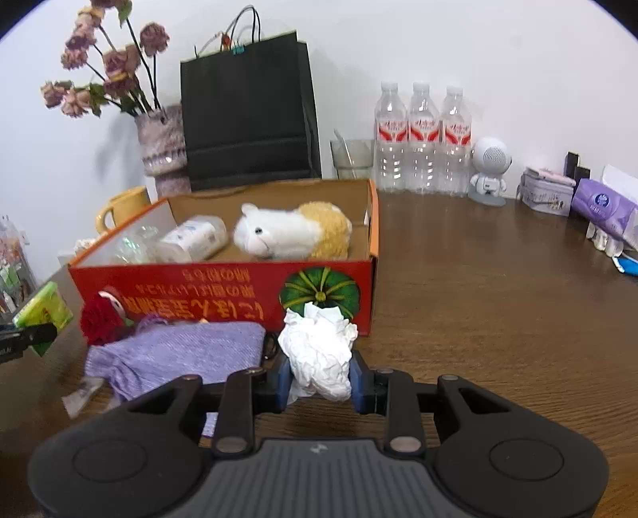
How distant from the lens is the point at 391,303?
26.3 centimetres

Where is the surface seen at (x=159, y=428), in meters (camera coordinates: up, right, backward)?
(-0.033, -0.037, -0.056)

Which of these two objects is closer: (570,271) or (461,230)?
(570,271)

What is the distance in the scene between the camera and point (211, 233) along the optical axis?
0.349 metres

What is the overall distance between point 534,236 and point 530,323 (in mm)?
231

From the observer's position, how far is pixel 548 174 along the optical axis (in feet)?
1.402

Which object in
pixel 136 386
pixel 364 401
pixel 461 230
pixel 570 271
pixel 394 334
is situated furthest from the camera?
pixel 461 230

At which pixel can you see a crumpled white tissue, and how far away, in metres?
(319, 349), 0.130 metres

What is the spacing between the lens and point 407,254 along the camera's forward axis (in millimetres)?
336

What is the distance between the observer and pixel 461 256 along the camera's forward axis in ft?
1.075

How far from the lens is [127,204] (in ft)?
1.607

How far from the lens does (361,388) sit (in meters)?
0.098

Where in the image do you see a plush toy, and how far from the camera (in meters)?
(291, 231), 0.277 meters

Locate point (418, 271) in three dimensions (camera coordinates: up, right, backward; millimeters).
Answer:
(18, 105, -305)

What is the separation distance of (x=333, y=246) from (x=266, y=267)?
11.0 cm

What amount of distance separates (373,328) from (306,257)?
9.9 centimetres

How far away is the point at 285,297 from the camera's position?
8.40 inches

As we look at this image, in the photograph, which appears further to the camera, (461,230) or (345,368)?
(461,230)

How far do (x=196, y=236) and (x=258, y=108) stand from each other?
276mm

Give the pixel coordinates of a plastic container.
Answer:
[193, 239]
